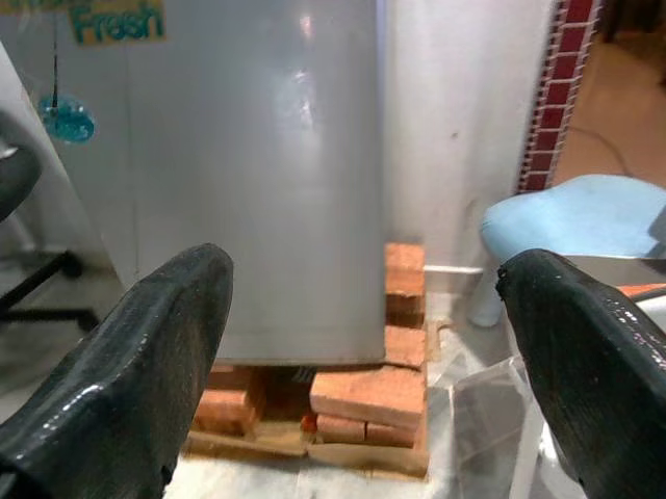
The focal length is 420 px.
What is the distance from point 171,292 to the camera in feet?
0.235

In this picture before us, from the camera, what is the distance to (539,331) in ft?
0.278

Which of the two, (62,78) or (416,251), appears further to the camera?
(416,251)

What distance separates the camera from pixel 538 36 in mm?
789

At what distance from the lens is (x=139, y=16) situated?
0.456 m

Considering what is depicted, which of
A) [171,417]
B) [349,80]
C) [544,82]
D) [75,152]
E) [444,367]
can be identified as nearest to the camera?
[171,417]

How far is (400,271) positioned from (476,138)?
340 millimetres

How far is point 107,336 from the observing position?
0.206ft

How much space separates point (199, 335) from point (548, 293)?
0.222ft

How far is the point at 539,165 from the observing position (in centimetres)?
91.0

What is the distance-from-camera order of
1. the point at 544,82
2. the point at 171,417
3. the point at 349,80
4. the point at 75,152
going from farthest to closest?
1. the point at 544,82
2. the point at 75,152
3. the point at 349,80
4. the point at 171,417

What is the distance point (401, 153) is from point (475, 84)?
0.686ft

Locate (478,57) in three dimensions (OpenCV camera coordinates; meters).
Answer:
(0.289, -0.372, 0.828)

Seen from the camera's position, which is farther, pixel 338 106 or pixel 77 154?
pixel 77 154

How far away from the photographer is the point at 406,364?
0.799m

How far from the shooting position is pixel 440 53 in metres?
0.835

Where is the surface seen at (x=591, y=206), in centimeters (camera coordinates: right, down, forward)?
(53.5, -8.0, 85.9)

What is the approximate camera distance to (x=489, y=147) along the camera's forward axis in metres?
0.925

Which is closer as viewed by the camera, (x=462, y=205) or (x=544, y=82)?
(x=544, y=82)

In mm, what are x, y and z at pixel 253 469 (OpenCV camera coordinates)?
(-162, 460, 853)

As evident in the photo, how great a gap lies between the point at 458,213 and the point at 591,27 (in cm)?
45.3

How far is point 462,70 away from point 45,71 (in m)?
0.714
